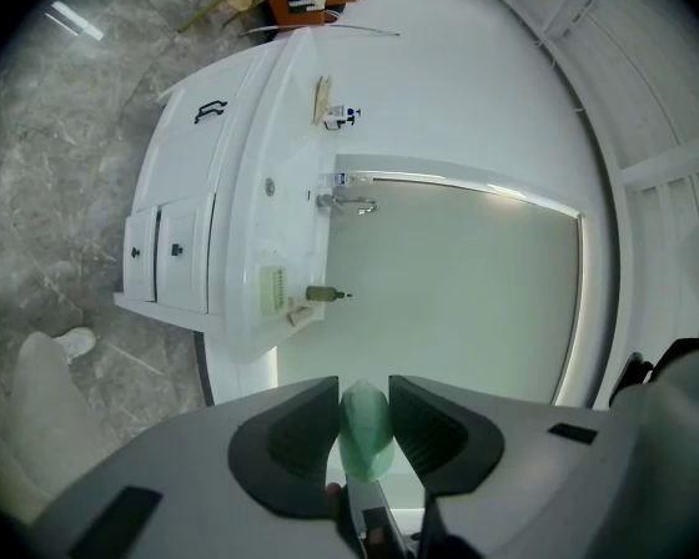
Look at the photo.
how far is the surface at (372, 371) from the surface at (397, 206) in real life
a. 93.9 cm b. 19.6 cm c. 42.9 cm
=> a. 93.9 cm
What is the depth value of the surface at (300, 441)?
a. 12.2 cm b. 6.5 cm
=> b. 6.5 cm
If you measured straight from the surface at (315, 454) to the surface at (468, 267) with a ruler, what would you get?
a. 66.2 cm b. 110.4 cm
=> b. 110.4 cm
Taking depth into account, what's the distance between the surface at (366, 291) and the surface at (331, 127)?
a. 85.1 cm b. 186.6 cm
=> a. 85.1 cm
is the surface at (331, 127) closer than 45 cm to the camera
a. Yes b. No
=> b. No
Tell me the distance from the viewpoint to the surface at (372, 371).
a. 57.8 cm b. 99.6 cm
=> b. 99.6 cm
what depth is the surface at (366, 291) at
a. 224.8 cm b. 100.4 cm c. 150.3 cm d. 336.4 cm
=> b. 100.4 cm
I want the one farther from the camera, the surface at (315, 454) or the surface at (397, 206).
a. the surface at (397, 206) b. the surface at (315, 454)
=> a. the surface at (397, 206)
